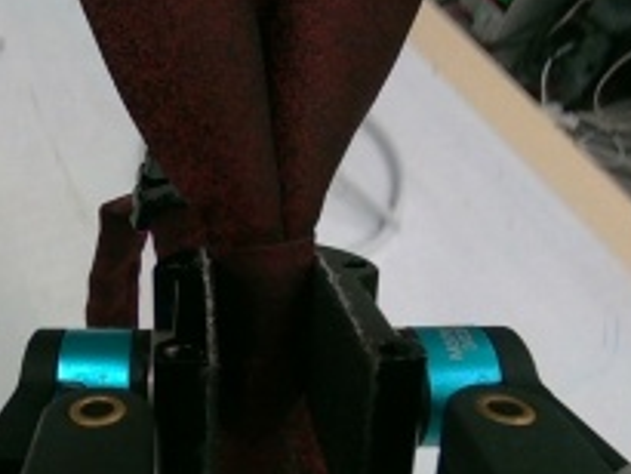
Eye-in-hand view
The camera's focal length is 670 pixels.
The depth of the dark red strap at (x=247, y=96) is 88 millimeters.
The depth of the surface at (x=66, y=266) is 283 millimeters.
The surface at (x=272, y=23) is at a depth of 92 millimeters.
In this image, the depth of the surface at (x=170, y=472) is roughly 78 millimeters.
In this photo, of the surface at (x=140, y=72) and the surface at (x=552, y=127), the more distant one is the surface at (x=552, y=127).
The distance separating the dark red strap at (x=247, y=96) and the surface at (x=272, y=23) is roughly 11 millimeters.
